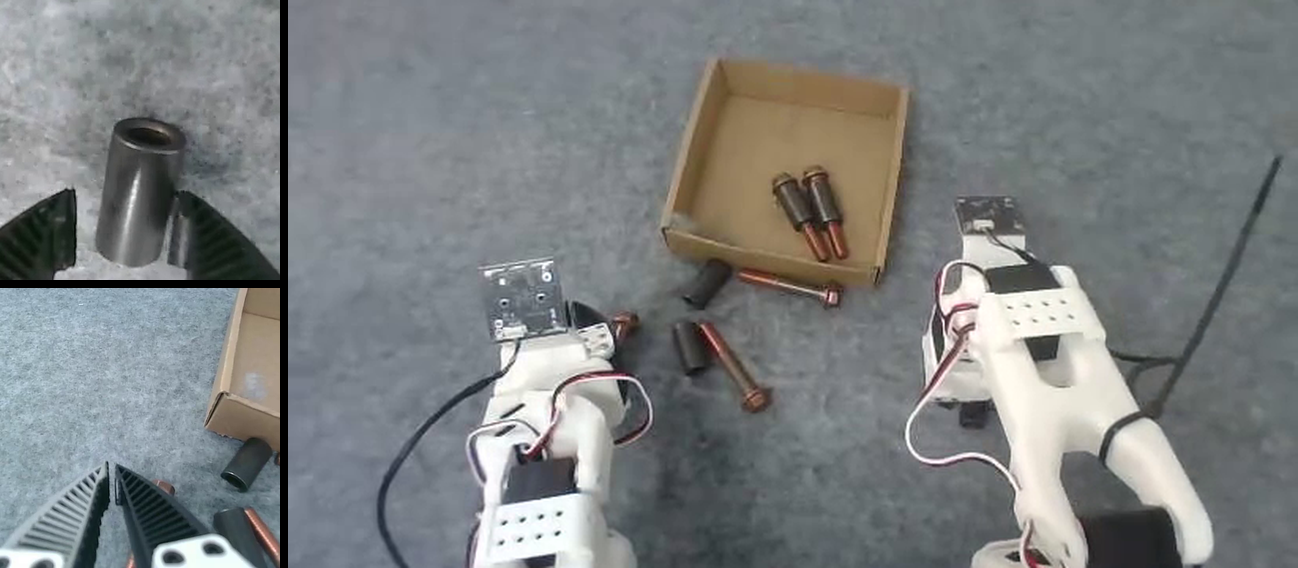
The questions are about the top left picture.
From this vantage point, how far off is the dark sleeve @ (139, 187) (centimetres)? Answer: Estimated at 11.6 centimetres.
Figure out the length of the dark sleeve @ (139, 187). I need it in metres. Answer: Maybe 0.037 metres.
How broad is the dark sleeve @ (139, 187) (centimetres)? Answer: Maybe 1.8 centimetres.
